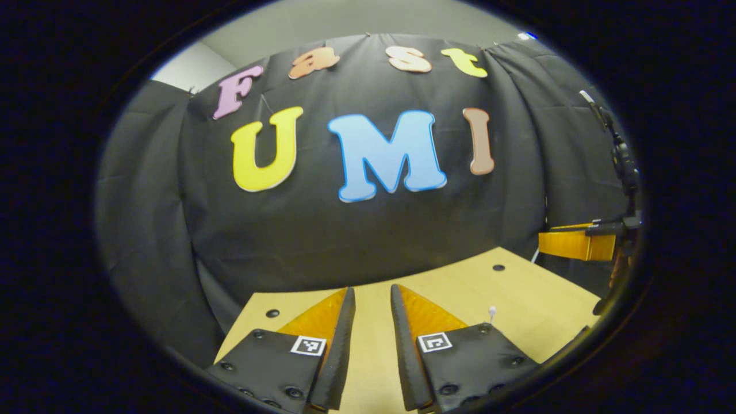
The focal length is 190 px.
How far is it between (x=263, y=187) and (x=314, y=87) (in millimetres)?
445

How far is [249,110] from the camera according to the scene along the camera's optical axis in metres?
0.48

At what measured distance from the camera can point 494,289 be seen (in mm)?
328

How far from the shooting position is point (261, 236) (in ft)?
1.91

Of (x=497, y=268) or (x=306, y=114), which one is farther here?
(x=306, y=114)

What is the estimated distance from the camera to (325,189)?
57.4cm

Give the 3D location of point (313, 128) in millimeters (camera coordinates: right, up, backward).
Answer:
(-178, 299, -525)

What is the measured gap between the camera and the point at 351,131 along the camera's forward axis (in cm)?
52.4

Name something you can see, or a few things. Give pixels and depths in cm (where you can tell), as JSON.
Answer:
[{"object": "desktop", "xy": [460, 285]}, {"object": "black booth wall", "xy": [368, 229], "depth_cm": 61.2}]

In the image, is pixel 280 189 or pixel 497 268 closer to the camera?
pixel 497 268

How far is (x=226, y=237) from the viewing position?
22.16 inches

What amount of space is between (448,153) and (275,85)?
717 mm

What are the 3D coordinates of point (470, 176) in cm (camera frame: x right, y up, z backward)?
(36.1, 12.8, -55.9)

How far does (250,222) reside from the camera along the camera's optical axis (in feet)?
1.87

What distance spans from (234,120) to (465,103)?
870 mm

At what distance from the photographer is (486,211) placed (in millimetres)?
584

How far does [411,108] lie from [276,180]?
0.53m
